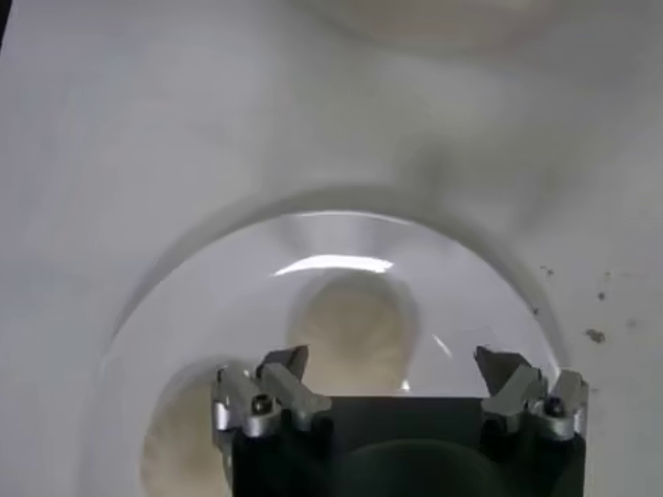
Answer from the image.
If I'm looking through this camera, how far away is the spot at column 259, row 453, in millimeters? 137
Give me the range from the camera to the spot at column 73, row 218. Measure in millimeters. 311
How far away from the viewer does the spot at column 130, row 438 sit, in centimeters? 28.8
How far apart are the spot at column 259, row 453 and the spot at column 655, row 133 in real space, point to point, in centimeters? 36.0
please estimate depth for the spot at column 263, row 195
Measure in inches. 12.3
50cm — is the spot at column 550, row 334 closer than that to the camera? yes
